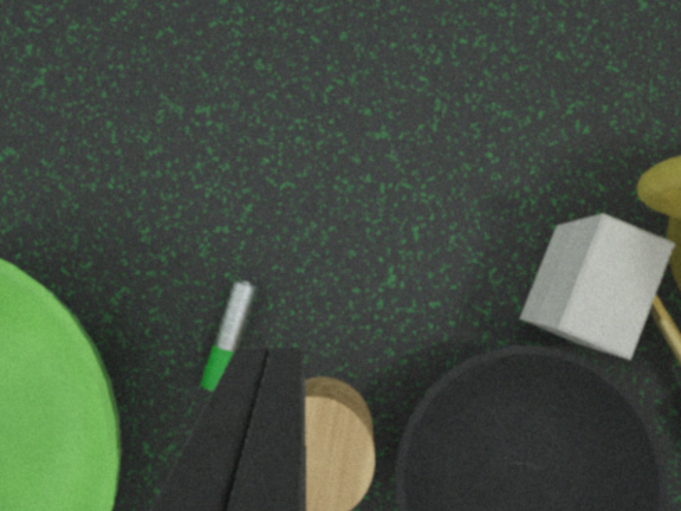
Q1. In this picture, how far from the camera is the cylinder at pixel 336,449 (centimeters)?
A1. 16.3 cm

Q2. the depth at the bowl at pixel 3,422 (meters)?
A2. 0.198 m

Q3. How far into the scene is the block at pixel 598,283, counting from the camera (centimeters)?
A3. 15.4 cm

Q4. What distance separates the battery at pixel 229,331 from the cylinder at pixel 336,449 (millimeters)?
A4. 62 mm

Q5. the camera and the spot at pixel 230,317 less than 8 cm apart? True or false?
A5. false

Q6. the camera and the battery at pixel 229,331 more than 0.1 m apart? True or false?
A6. true

